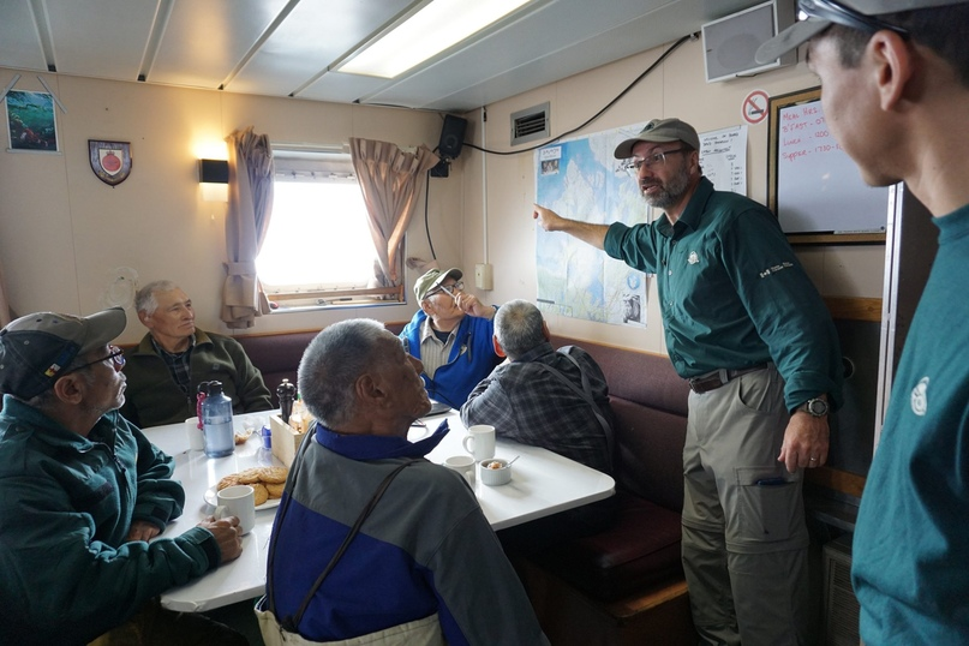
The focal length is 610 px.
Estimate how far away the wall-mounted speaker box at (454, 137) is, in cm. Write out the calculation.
Edge pixels: (456, 115), (448, 159)
Physical span ≈ 32.4 cm
Apparent span = √((456 − 448)² + (159 − 115)²) = 45 px
Distance from the camera = focal length × physical span / apparent span = 610 × 32.4 / 45 = 439.2 cm
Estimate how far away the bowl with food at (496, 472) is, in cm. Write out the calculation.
Edge pixels: (477, 472), (511, 472)
Physical span ≈ 10.3 cm
Apparent span = 511 − 477 = 34 px
Distance from the camera = focal length × physical span / apparent span = 610 × 10.3 / 34 = 184.8 cm
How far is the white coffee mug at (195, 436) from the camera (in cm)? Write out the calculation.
Edge pixels: (191, 417), (198, 451)
Physical span ≈ 12.7 cm
Apparent span = √((198 − 191)² + (451 − 417)²) = 35 px
Distance from the camera = focal length × physical span / apparent span = 610 × 12.7 / 35 = 221.3 cm
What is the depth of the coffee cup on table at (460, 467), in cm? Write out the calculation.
Edge pixels: (444, 460), (475, 482)
Physical span ≈ 11.3 cm
Apparent span = √((475 − 444)² + (482 − 460)²) = 38 px
Distance from the camera = focal length × physical span / apparent span = 610 × 11.3 / 38 = 181.4 cm
